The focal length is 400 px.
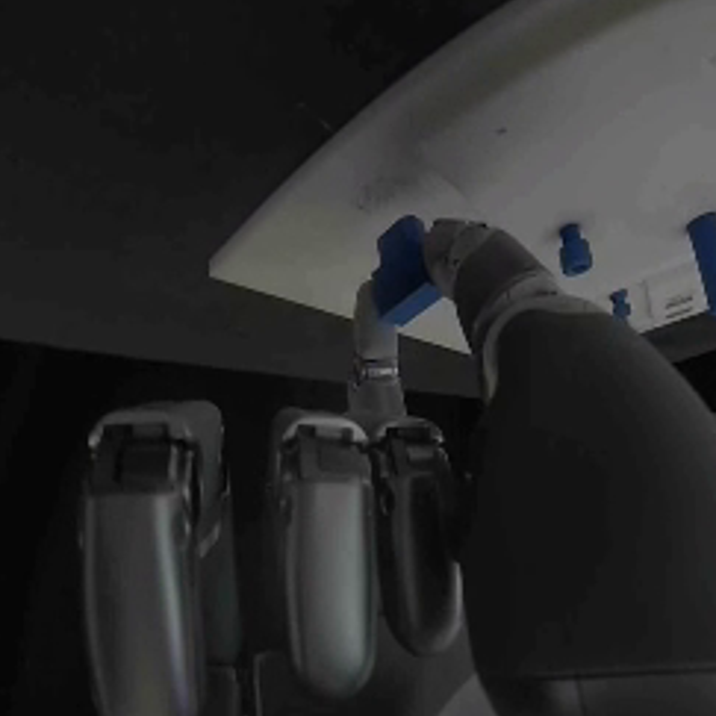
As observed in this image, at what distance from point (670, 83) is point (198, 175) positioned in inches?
5.74

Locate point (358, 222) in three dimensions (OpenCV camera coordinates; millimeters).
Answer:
(-1, -42, 151)

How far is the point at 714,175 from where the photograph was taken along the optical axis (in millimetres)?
101

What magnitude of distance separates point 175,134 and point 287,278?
0.267 feet

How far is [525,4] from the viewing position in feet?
0.25

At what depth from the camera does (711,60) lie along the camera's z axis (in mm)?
62

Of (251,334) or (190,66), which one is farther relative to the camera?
(251,334)

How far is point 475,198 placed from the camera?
119mm

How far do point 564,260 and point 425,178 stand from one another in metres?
0.06

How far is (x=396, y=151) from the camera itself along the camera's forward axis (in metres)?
0.12

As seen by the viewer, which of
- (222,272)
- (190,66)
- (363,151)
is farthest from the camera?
(222,272)

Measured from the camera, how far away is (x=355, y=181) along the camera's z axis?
0.13 metres

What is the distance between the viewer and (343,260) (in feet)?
0.58

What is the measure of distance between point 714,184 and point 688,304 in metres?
0.21

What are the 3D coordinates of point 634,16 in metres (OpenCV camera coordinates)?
(0.056, -0.063, 0.060)

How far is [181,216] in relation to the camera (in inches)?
5.73

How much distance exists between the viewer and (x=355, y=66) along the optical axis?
0.324ft

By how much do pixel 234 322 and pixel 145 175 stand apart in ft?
0.38

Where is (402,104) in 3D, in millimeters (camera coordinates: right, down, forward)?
(10, -57, 102)

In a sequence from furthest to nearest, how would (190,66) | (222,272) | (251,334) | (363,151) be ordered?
(251,334) → (222,272) → (363,151) → (190,66)

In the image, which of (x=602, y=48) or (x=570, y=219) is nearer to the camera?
(x=602, y=48)

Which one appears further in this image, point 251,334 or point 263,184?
point 251,334

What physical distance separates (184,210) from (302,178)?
0.163 feet
